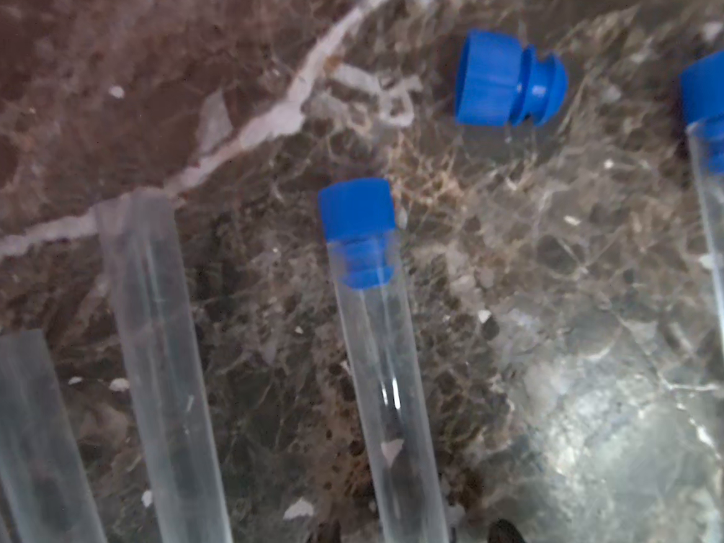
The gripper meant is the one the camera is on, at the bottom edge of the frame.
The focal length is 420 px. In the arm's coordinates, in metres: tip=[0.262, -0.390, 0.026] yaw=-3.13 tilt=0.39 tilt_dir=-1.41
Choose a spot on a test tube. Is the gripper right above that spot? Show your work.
Test tube: at (396, 432)
Going straight down, the gripper lands at: (410, 515)
Gap right in the image ≈ -0.003 m
Gap up in the image ≈ 0.020 m
Image right, in the arm's axes = (cos(yaw), sin(yaw)) = (cos(-3.13), sin(-3.13)) = (-1.000, -0.012)
Image up, in the arm's axes = (-sin(yaw), cos(yaw)) = (0.012, -1.000)
Move = gap right · image right + gap up · image up = -0.003 · (-1.000, -0.012) + 0.020 · (0.012, -1.000) = (0.003, -0.020) m
New position = tip + move = (0.262, -0.390) + (0.003, -0.020) = (0.265, -0.410) m
Length of the move = √(0.003² + (-0.020)²) = 0.02022 m
Lined up (within 0.02 m)? 0.02022 ≥ 0.02, so no
